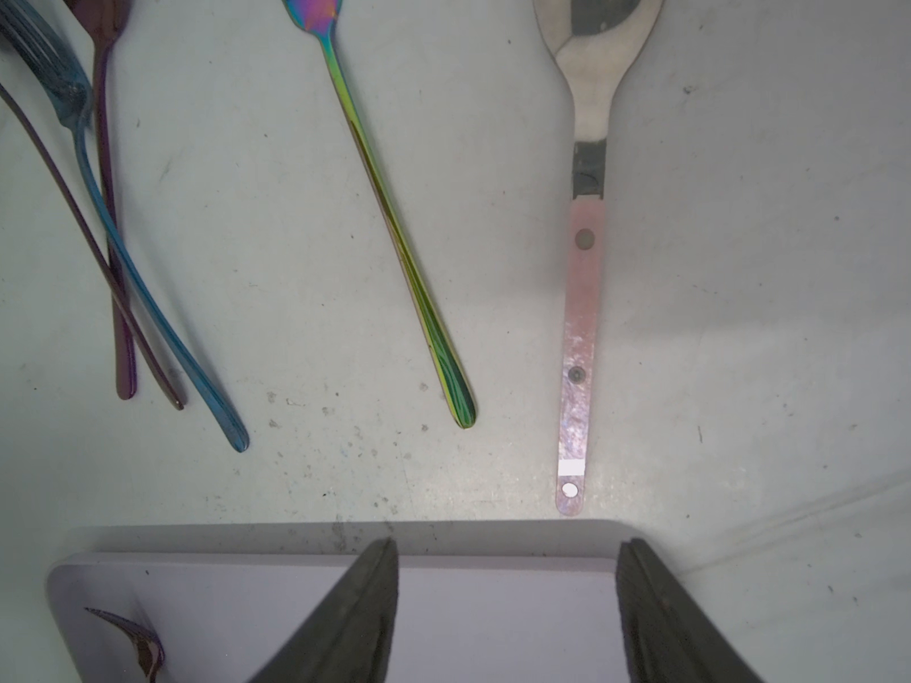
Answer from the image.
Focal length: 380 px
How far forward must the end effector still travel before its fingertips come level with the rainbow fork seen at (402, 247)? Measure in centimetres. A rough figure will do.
9 centimetres.

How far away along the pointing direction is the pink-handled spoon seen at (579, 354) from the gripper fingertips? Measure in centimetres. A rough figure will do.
7 centimetres.

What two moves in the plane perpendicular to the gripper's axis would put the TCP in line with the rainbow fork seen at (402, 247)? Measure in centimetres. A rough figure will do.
Left 5 centimetres, then up 5 centimetres.

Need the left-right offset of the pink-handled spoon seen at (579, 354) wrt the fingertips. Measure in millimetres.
Right 25 millimetres.

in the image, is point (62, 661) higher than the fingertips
No.

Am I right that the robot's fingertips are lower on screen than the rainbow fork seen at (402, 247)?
Yes.

